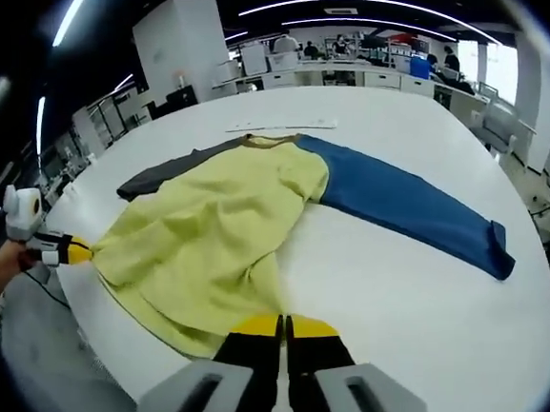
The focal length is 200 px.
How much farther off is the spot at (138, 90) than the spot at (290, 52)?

approximately 67.6 centimetres

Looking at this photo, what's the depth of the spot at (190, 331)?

approximately 14.3 centimetres

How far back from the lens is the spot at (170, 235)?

approximately 21.3 centimetres

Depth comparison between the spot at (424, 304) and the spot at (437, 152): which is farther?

the spot at (437, 152)

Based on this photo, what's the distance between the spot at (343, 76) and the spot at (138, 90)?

approximately 405.9 centimetres

